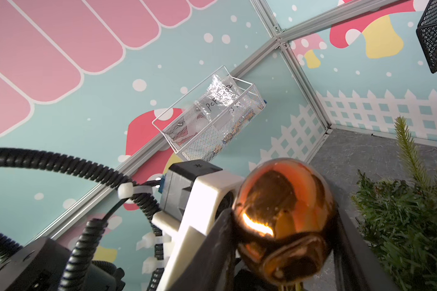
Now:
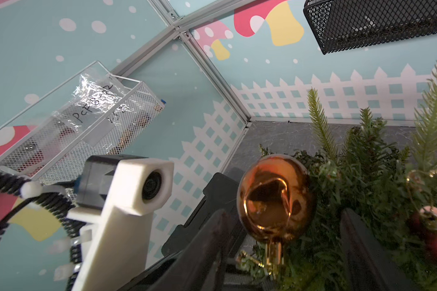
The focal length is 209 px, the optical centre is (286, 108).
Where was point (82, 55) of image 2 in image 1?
[214, 60]
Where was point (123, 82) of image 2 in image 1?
[238, 83]
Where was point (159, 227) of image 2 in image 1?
hidden
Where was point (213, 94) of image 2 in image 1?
[300, 98]
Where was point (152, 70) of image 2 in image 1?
[256, 74]
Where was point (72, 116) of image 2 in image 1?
[205, 105]
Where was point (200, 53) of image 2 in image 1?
[293, 61]
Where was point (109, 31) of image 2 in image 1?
[231, 42]
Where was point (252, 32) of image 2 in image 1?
[347, 44]
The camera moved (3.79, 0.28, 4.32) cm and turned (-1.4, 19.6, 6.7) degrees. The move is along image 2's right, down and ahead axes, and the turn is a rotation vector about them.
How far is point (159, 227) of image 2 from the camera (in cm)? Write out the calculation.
Same point in image 1: hidden, so can't triangulate
Estimated depth: about 64.9 cm
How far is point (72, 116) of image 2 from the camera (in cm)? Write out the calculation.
Same point in image 1: (205, 105)
Lens distortion: small
Without the rotation = (205, 105) rotated by (1.4, -19.6, -6.7) degrees = (106, 115)
Disparity in x = 106 - 72 = 34 px
Pixels from centre = 106 - 286 = -180 px
Depth = (focal length * move right - pixels from centre * move ahead) / disparity = (209 * 3.79 - (-180) * 4.32) / 34 = (792.11 - (-777.6)) / 34 = 1569.71 / 34 = 46.2 cm
